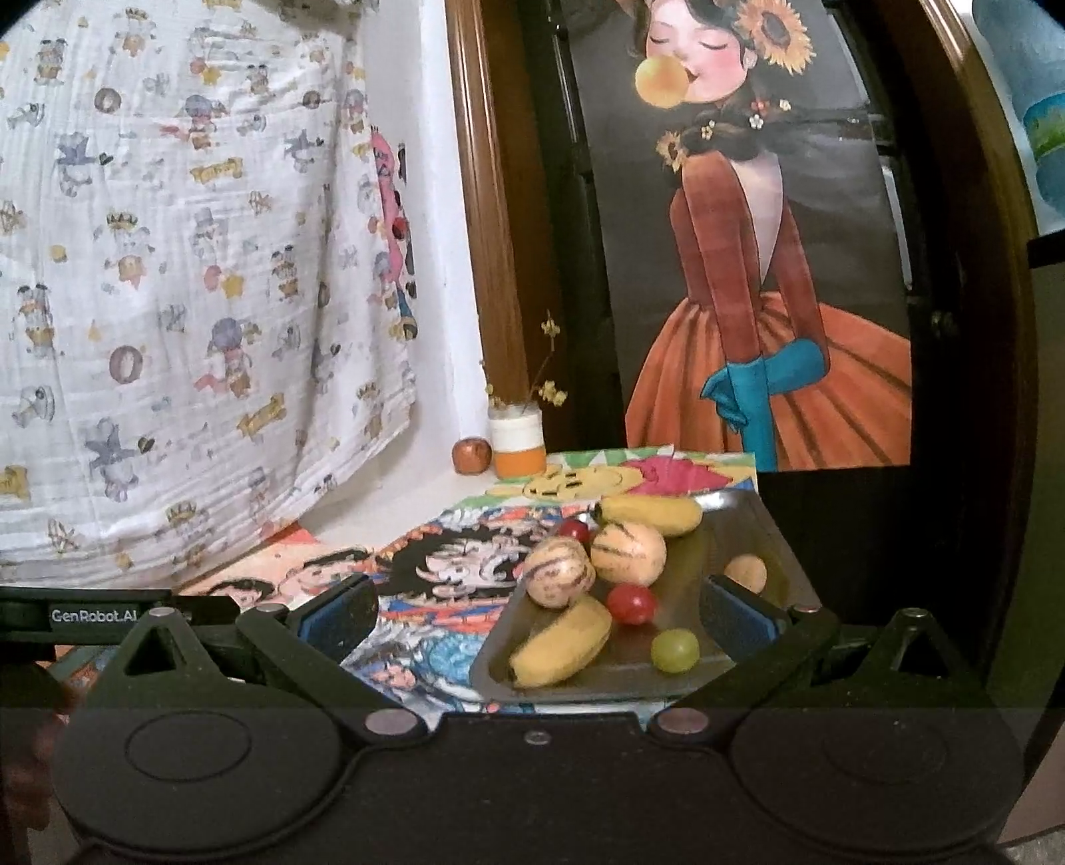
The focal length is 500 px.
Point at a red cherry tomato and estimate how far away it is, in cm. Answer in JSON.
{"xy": [634, 605], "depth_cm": 29.9}
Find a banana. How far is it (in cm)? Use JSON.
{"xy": [574, 638], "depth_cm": 25.9}
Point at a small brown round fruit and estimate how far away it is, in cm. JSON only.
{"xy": [471, 454], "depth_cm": 79.7}
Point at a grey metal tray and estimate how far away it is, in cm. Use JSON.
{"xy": [737, 523], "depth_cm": 42.1}
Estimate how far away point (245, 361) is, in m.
0.453
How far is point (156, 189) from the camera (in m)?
0.332
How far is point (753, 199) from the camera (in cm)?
78.7
